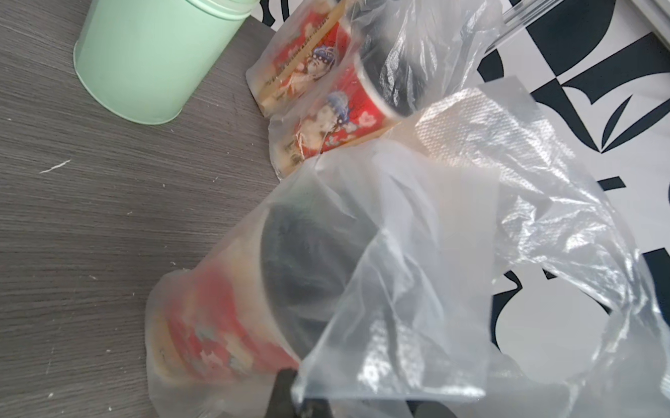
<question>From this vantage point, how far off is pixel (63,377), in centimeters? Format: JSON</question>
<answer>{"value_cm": 18.8}</answer>
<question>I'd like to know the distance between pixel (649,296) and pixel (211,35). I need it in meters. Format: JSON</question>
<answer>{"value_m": 0.289}</answer>
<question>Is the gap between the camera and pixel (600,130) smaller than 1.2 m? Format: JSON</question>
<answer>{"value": true}</answer>
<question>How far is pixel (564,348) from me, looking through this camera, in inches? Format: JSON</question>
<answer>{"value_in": 25.9}</answer>
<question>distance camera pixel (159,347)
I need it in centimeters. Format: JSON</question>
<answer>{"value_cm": 21.5}</answer>
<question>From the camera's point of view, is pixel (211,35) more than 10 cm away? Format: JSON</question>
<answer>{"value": true}</answer>
